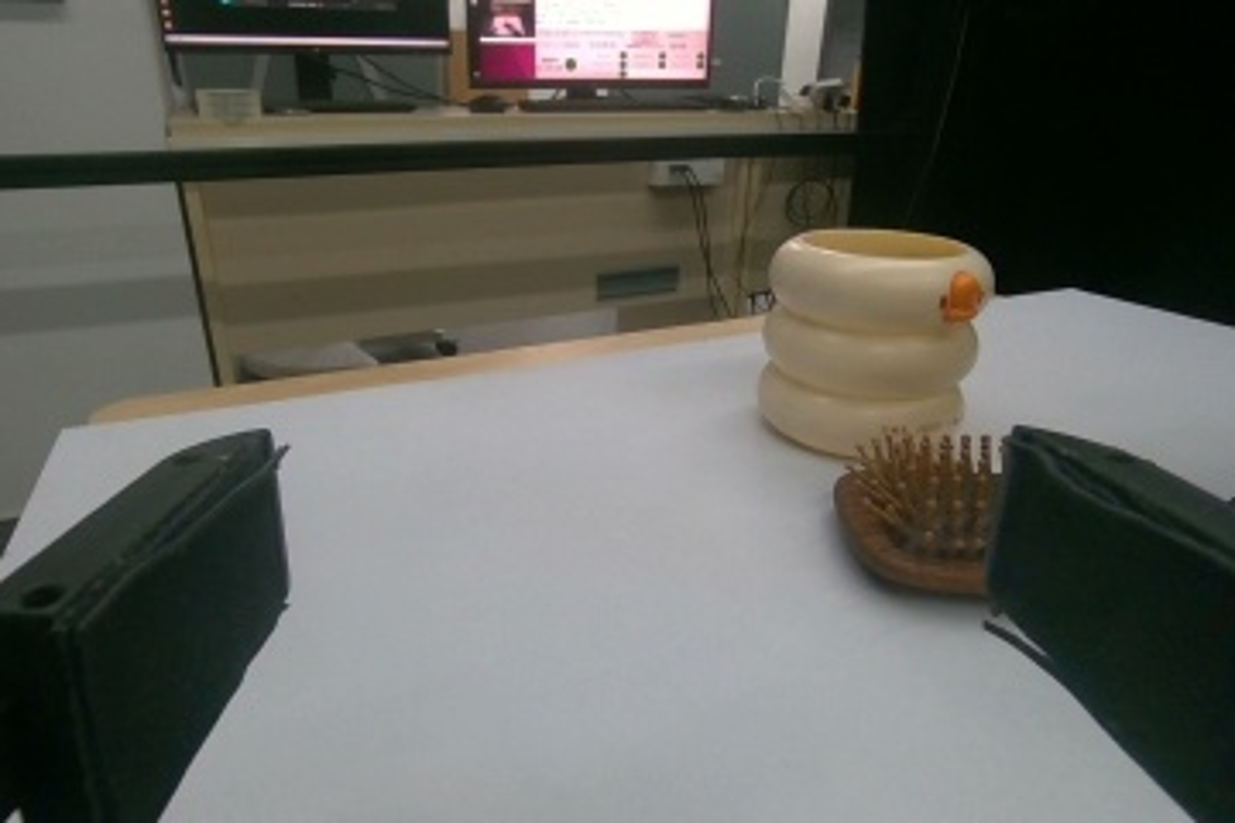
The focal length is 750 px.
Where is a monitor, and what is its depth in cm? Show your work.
Position in the image: (581, 46)
Endpoints: (468, 48), (708, 48)
Apparent span = 708 - 468 = 240 px
Actual span ≈ 60.3 cm
Depth = focal length × actual span / apparent span = 750 × 60.3 / 240 = 188.4 cm
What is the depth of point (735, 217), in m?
1.729
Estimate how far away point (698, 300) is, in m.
1.791
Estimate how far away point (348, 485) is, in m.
0.346
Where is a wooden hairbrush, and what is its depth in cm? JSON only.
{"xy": [917, 488], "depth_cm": 29.4}
